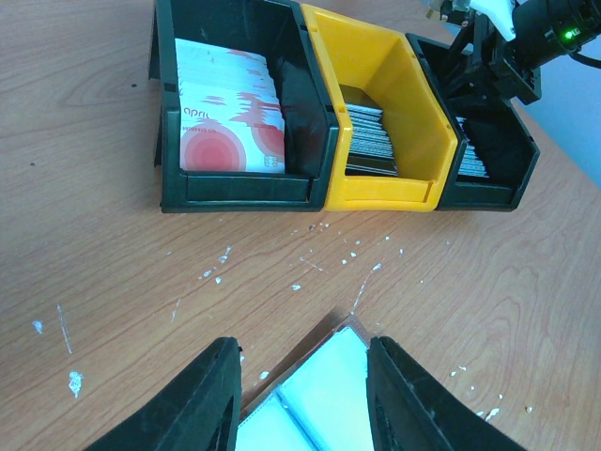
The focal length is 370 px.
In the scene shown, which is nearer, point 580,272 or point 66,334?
point 66,334

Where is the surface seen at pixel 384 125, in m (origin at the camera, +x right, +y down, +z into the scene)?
(0.093, -0.107, 0.390)

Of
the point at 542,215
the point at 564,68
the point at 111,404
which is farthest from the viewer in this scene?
the point at 564,68

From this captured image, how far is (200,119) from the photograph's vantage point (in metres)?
0.281

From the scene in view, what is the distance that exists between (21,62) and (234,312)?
248mm

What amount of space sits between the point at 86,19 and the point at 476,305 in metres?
0.440

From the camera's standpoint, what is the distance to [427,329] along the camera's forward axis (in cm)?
31.1

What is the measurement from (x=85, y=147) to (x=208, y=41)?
0.147 metres

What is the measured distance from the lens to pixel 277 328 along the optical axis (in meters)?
0.260

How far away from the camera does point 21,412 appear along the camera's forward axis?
0.610 ft

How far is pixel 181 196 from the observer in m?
0.236

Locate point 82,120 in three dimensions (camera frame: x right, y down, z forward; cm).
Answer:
(-16.2, -7.9, 27.3)

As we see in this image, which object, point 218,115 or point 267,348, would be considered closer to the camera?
point 267,348

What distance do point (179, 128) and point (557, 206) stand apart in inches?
19.84

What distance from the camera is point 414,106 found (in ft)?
1.158

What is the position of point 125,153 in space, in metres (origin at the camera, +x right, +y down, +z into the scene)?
(-0.129, -0.055, 0.275)

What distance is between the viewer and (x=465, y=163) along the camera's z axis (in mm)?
398

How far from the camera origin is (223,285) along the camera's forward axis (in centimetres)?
25.9

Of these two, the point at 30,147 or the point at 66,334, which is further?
the point at 30,147

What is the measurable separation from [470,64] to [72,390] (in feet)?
1.283

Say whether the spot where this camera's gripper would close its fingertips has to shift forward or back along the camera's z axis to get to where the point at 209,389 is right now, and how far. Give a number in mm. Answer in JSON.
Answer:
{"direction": "back", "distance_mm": 25}

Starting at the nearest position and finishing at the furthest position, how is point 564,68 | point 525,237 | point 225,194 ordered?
point 225,194 < point 525,237 < point 564,68

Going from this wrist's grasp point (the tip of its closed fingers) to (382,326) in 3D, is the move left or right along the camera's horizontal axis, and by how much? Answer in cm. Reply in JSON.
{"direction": "right", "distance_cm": 6.7}

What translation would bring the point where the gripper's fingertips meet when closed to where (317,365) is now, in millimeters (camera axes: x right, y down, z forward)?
(12, 58, 150)

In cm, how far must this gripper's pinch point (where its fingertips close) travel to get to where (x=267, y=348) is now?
16.5

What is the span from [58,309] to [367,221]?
0.811 feet

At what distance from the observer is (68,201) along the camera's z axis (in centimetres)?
24.3
